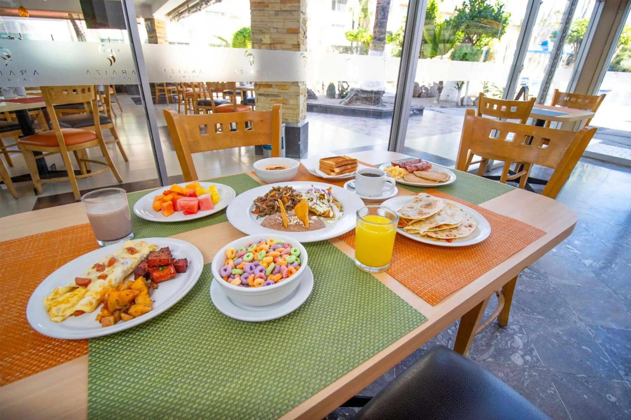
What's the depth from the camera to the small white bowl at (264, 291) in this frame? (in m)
About 0.511 metres.
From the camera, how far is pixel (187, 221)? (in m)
About 0.806 metres.
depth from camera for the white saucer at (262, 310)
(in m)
About 0.542 metres.
